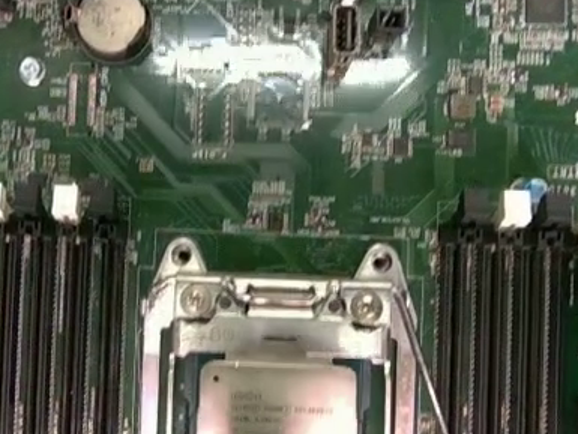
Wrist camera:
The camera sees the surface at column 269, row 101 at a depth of 17 cm.
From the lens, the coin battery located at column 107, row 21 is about 16 cm away.
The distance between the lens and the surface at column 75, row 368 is 16 cm.
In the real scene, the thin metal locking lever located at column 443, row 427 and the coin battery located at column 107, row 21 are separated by 15 cm, point to point.
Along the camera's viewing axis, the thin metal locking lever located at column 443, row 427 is 17 cm out.
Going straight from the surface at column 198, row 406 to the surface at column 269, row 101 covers 9 cm.
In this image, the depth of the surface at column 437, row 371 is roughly 17 cm.
